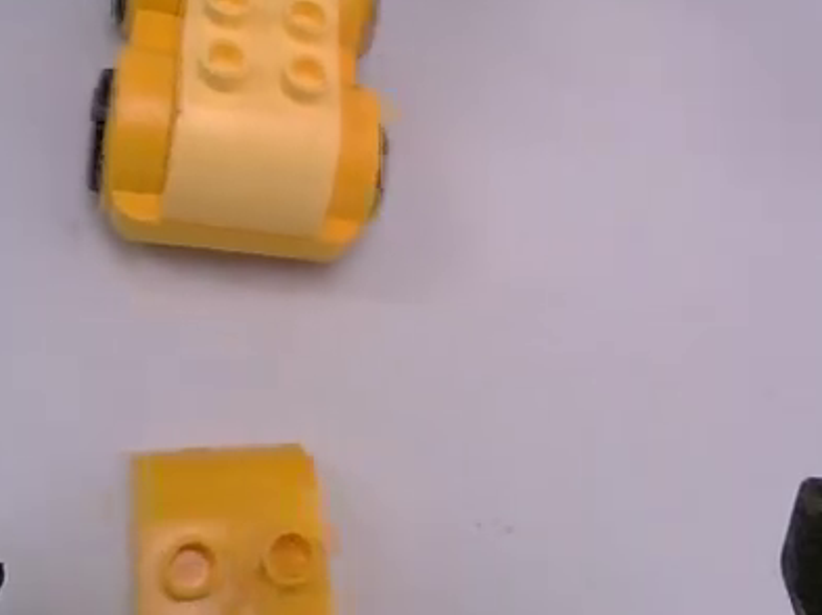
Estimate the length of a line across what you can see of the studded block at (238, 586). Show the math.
Actual size ≈ 3.2 cm
Opposite edges: (138, 591), (332, 583)
Size in the image = √((332 - 138)² + (591 - 583)²) = 194 px
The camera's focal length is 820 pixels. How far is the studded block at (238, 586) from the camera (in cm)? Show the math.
Depth = focal length × actual size / size in the image = 820 × 3.2 / 194 = 13.5 cm
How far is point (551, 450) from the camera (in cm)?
18.8
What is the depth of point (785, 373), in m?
0.22
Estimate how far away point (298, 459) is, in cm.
15.2
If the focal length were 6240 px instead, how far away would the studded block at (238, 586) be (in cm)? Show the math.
Depth = focal length × actual size / size in the image = 6240 × 3.2 / 194 = 102.9 cm
